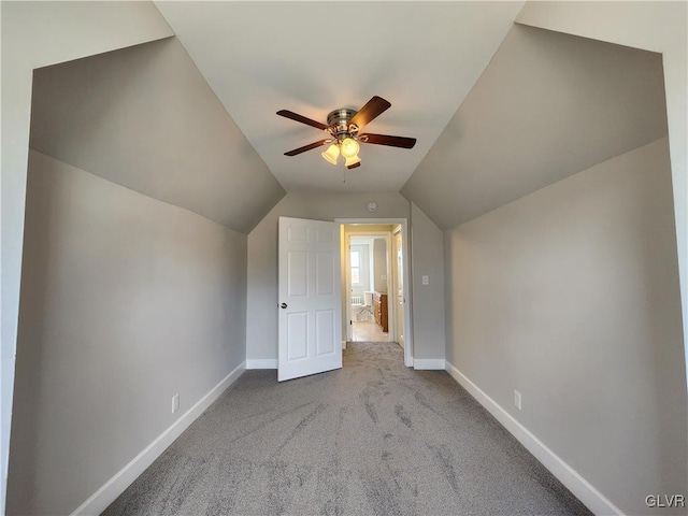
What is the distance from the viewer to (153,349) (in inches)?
75.5

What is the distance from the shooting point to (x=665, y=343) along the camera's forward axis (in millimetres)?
1178

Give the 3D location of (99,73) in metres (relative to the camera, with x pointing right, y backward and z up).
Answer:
(-0.99, -1.16, 0.74)

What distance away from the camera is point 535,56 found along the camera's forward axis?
128 centimetres

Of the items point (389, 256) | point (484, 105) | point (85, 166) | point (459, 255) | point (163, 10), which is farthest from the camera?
point (389, 256)

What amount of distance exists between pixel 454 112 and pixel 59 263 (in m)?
2.34

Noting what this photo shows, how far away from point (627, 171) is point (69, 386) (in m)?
2.78

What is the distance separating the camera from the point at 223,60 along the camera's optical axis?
1.45 meters

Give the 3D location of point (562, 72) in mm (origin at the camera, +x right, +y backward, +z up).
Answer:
(953, -1254, 808)

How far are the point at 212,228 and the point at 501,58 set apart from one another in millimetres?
2587

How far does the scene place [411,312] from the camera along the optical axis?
377cm

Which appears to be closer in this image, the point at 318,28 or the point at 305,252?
the point at 318,28

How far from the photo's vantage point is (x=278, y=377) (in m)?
3.29

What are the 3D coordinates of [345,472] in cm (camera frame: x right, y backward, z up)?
(1, -178, -133)

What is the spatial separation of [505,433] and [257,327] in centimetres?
289

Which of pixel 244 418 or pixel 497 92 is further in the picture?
pixel 244 418

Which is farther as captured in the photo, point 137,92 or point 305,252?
point 305,252

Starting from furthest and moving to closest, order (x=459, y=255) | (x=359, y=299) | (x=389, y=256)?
1. (x=359, y=299)
2. (x=389, y=256)
3. (x=459, y=255)

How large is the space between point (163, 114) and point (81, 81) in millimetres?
426

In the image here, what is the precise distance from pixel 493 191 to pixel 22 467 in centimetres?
302

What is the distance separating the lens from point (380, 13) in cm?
120

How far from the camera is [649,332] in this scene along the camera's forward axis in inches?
48.7

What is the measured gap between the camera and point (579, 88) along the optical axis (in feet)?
4.12
